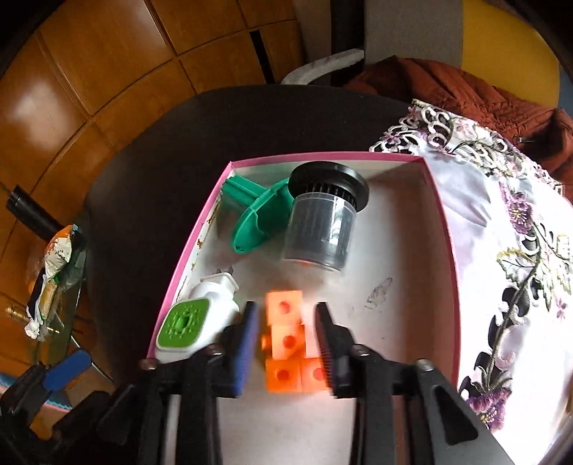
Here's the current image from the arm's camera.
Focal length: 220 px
What's the depth of the surface at (349,267) in this frame in m? -> ~0.152 meters.
Is the pink-rimmed white cardboard box seen at (200,229) farther from the camera than the surface at (322,162), or is it the other way around? -> The pink-rimmed white cardboard box seen at (200,229).
What's the range from the camera to the surface at (304,92) in m? -> ~0.334 meters.
please estimate depth for the surface at (444,320)
Give it in m. -> ~0.100 meters.
Tell which is farther away: the surface at (358,347) or the surface at (126,315). -> The surface at (126,315).
